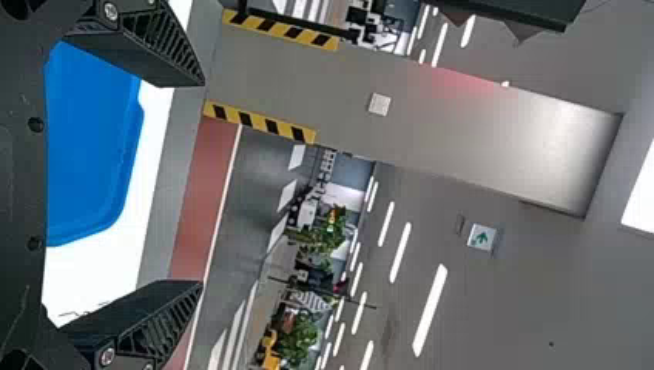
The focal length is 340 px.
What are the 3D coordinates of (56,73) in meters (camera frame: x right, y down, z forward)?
(-0.231, -0.095, 0.282)

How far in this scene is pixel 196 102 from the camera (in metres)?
2.196

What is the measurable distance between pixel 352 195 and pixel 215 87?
34.178 ft

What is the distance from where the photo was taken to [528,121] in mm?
2174

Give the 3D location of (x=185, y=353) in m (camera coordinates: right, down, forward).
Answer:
(-1.501, 1.808, 3.511)

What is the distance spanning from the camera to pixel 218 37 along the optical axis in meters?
2.233

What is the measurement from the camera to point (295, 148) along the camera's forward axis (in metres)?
7.135

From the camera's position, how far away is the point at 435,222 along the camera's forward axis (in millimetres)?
5233

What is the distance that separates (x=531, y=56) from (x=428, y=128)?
7.429ft

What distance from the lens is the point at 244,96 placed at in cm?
226.5

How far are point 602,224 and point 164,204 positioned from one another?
108.80 inches

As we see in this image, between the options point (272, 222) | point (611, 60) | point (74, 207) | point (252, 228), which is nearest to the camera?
point (74, 207)

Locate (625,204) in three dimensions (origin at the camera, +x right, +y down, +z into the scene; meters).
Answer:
(1.749, 0.121, 1.941)

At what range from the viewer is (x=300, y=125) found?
2.264 m

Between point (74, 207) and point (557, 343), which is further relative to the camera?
point (557, 343)

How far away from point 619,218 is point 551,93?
149.3 centimetres

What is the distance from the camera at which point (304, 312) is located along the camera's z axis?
37.612 feet

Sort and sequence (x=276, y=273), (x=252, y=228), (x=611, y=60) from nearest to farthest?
(x=611, y=60) → (x=252, y=228) → (x=276, y=273)

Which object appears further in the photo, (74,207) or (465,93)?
(465,93)

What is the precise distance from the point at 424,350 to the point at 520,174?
9.834 feet

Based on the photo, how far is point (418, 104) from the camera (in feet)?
7.232

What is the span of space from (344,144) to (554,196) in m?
1.443

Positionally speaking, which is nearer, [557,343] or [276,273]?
[557,343]
